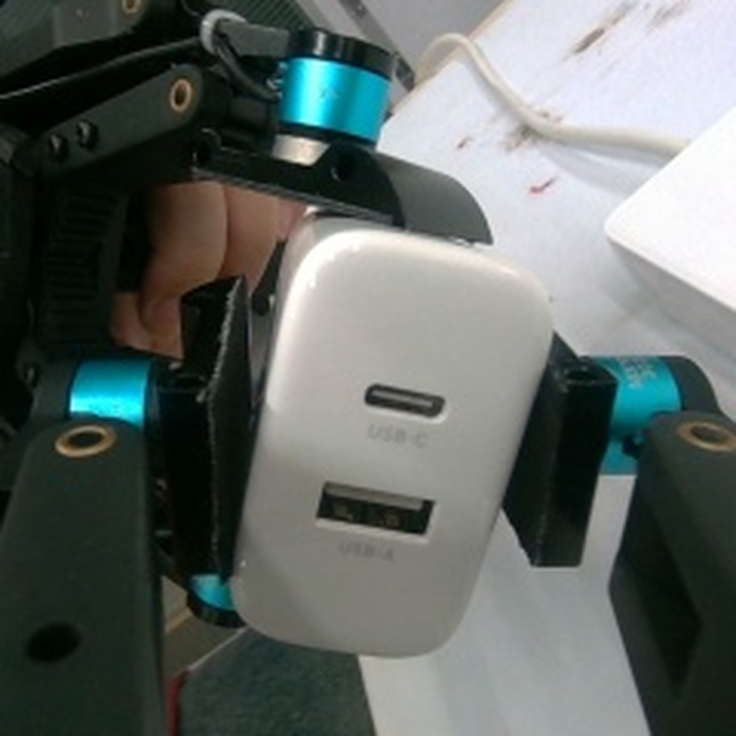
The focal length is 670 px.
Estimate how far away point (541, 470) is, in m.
0.087
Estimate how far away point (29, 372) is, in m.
0.141
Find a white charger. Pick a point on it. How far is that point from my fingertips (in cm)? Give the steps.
Where the fingertips would meet: pixel (358, 406), depth ~ 11.2 cm
White charger: pixel (412, 320), depth ~ 8.4 cm
Ahead = object depth - fingertip depth = 8.4 - 11.2 = -2.8 cm
Right of the fingertips ~ 0.5 cm
Down from the fingertips ~ -1.2 cm
Straight-line distance = sqrt(ahead**2 + right**2 + down**2) = sqrt((-2.8)**2 + 0.5**2 + (-1.2)**2) = 3.1 cm
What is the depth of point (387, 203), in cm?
8.8
